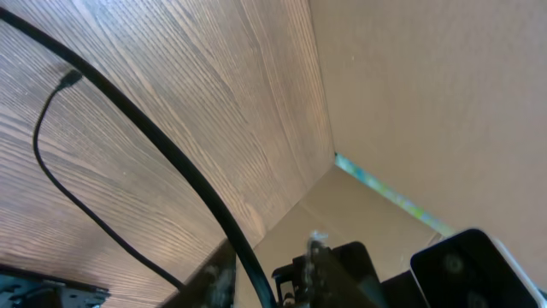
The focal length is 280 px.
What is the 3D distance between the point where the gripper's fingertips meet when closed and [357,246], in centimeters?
9.1

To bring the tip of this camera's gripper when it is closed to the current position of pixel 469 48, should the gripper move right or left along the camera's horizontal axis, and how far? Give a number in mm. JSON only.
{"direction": "right", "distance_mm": 310}

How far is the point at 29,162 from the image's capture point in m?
0.399

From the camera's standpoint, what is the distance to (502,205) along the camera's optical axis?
2.057 feet

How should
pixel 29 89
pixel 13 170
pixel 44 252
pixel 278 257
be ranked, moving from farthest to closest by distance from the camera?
1. pixel 278 257
2. pixel 44 252
3. pixel 13 170
4. pixel 29 89

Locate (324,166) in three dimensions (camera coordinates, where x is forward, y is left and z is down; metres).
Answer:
(1.077, -0.193, 0.045)

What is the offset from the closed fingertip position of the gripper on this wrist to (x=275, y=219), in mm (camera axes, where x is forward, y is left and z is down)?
(931, -5, 205)

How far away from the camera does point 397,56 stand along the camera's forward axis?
21.45 inches

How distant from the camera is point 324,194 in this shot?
107.0cm

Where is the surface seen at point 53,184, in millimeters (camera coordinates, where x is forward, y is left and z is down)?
(437, 352, 47)

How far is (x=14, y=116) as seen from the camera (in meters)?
0.363

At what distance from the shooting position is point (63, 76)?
0.376 meters

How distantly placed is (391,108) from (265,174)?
0.388 meters

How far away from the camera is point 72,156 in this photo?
0.435 m

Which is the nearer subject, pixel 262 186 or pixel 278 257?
pixel 262 186

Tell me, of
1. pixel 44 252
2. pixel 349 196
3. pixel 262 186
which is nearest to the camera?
pixel 44 252

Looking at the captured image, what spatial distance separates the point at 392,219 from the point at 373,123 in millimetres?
407

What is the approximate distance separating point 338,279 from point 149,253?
709 millimetres

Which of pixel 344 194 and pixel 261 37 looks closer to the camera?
pixel 261 37

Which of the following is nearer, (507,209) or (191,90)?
(191,90)

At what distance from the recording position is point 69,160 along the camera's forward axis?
1.429ft

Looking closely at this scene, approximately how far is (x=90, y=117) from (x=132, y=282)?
451 millimetres

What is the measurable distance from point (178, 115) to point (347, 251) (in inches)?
17.53

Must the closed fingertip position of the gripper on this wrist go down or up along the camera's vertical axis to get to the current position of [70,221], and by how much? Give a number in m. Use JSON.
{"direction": "down", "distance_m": 0.084}

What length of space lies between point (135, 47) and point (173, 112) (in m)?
0.133

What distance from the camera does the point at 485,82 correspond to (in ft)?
1.493

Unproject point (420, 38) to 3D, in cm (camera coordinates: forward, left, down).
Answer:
(48.5, -25.7, -20.4)
